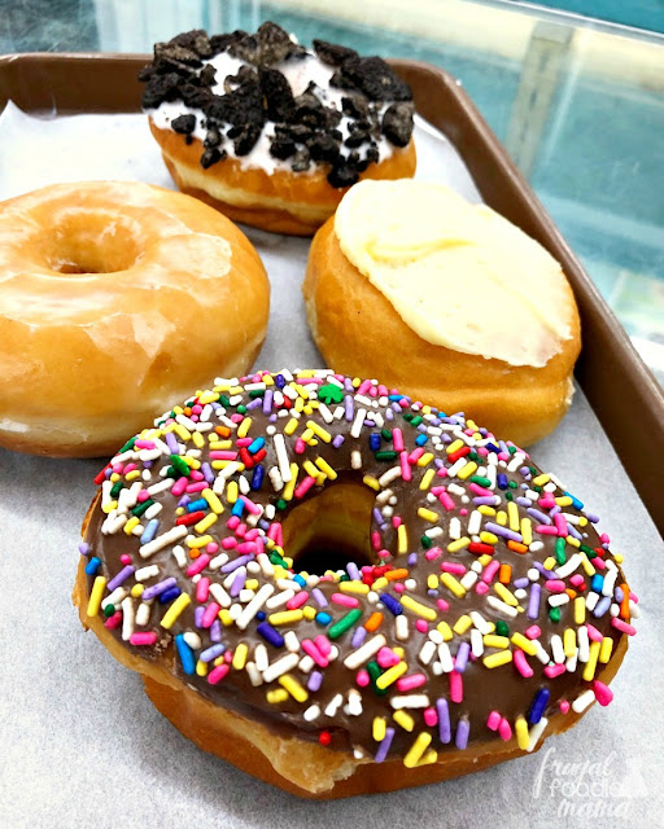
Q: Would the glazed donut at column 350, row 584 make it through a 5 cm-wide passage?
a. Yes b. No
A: b. No
